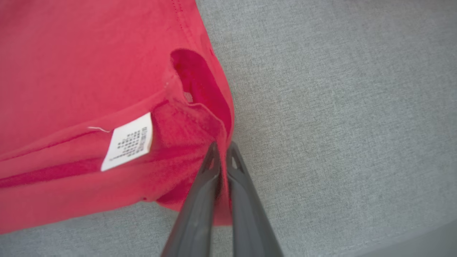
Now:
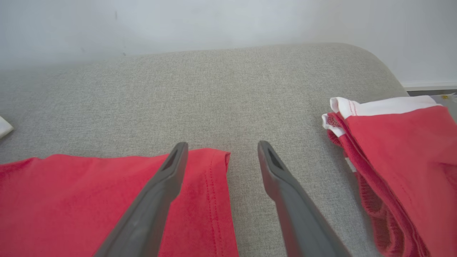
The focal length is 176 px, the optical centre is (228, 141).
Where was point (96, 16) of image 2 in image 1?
out of view
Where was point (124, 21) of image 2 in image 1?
out of view
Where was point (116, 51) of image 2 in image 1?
out of view
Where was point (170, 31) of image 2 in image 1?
out of view
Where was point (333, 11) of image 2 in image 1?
out of view
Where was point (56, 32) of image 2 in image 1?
out of view
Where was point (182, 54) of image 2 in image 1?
out of view
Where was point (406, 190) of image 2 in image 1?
out of view
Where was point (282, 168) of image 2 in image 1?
on the gripper
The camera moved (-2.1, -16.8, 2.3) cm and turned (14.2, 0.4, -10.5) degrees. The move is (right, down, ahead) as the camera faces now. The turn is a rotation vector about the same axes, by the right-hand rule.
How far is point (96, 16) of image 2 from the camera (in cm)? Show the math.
In image 1: out of view, so can't triangulate
Estimated depth ≈ 34.2 cm
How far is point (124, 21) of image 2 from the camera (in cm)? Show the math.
In image 1: out of view, so can't triangulate
Estimated depth ≈ 35.6 cm
